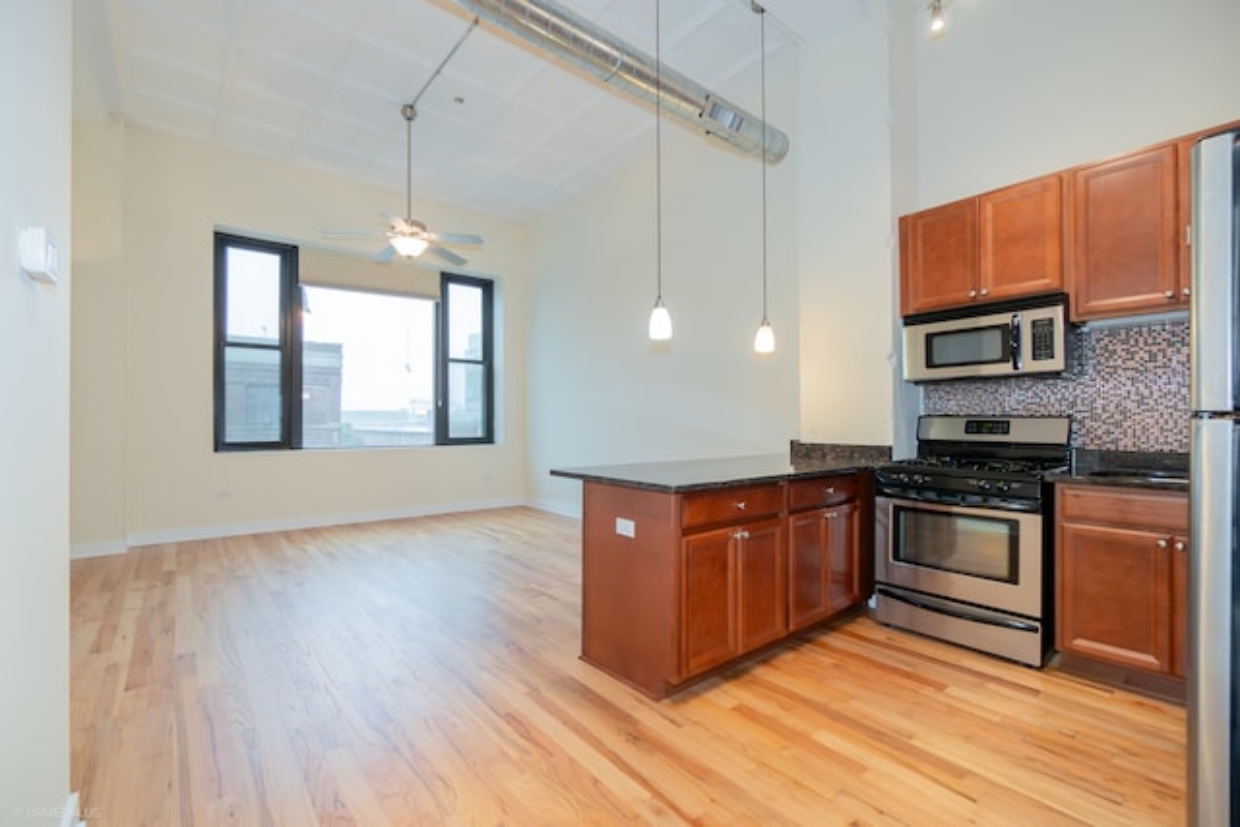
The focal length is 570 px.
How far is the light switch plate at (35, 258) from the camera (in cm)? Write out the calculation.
Edge pixels: (38, 226), (38, 281)
Actual size: about 12.2 cm
Size in pixels = 281 - 226 = 55 px
Distance = focal length * actual size / size in pixels = 570 * 12.2 / 55 = 126.4 cm
